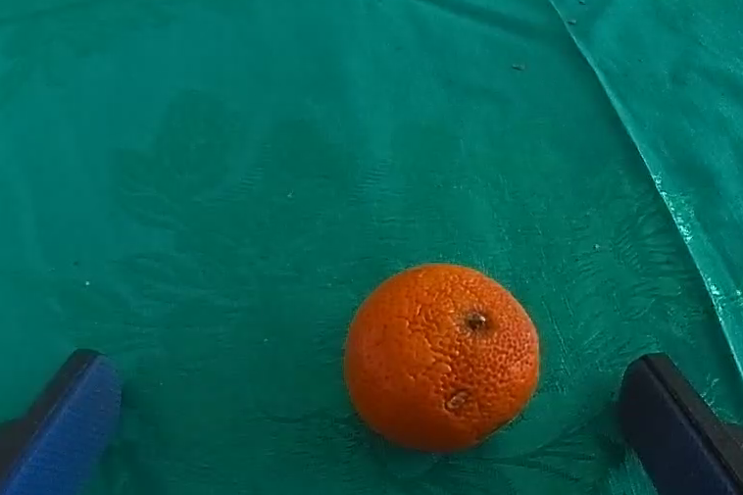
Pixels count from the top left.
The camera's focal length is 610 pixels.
What would you say the width of the small orange seen at [440, 345] is?
[A] 47 mm [B] 32 mm
B

